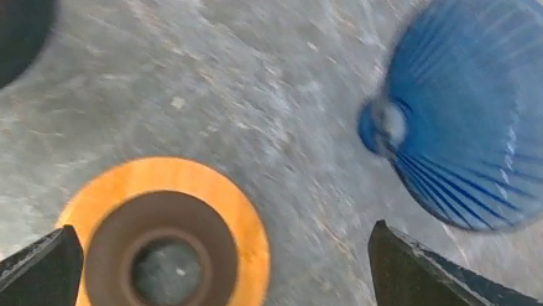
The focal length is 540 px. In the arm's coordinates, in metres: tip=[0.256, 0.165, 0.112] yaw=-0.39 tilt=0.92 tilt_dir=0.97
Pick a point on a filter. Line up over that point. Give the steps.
Filter: pixel (474, 119)
Where the gripper would land: (173, 217)
Offset right in the picture ≈ 0.136 m
Offset up in the picture ≈ 0.043 m
Picture right, in the arm's axes = (cos(yaw), sin(yaw)) = (cos(-0.39), sin(-0.39)) = (0.925, -0.380)
Picture up, in the arm's axes = (-sin(yaw), cos(yaw)) = (0.380, 0.925)
Move = offset right × picture right + offset up × picture up = 0.136 × (0.925, -0.380) + 0.043 × (0.380, 0.925) = (0.142, -0.012) m
Target = tip + move = (0.256, 0.165) + (0.142, -0.012) = (0.398, 0.153) m
Distance to move = √(0.142² + (-0.012)²) = 0.143 m
Already lined up (within 0.02 m)? 0.143 ≥ 0.02, so no
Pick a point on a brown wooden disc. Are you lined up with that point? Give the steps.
Brown wooden disc: pixel (161, 197)
Where the gripper would land: (173, 217)
Offset right in the picture ≈ -0.004 m
Offset up in the picture ≈ 0.008 m
Picture right, in the arm's axes = (cos(yaw), sin(yaw)) = (cos(-0.39), sin(-0.39)) = (0.925, -0.380)
Picture up, in the arm's axes = (-sin(yaw), cos(yaw)) = (0.380, 0.925)
Move = offset right × picture right + offset up × picture up = -0.004 × (0.925, -0.380) + 0.008 × (0.380, 0.925) = (-0.001, 0.009) m
Target = tip + move = (0.256, 0.165) + (-0.001, 0.009) = (0.255, 0.174) m
Distance to move = √((-0.001)² + 0.009²) = 0.009 m
Lined up (within 0.02 m)? 0.009 < 0.02, so yes
